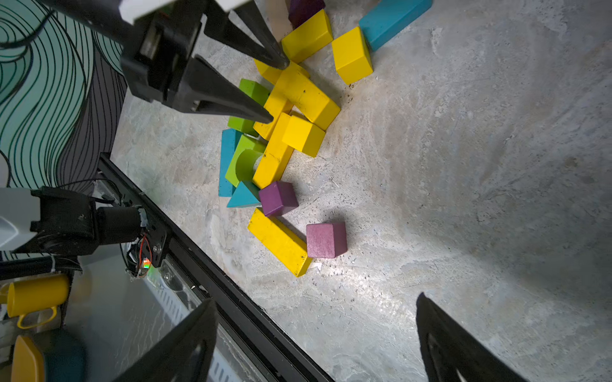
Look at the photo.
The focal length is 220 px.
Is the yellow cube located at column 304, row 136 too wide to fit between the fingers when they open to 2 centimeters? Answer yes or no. Yes.
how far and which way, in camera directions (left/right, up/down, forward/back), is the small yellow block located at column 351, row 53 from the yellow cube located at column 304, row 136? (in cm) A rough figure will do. right: 5, up: 7, back: 2
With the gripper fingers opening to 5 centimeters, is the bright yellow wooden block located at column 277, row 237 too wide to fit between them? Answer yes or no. No.
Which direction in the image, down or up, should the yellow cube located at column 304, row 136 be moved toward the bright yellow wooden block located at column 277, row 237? down
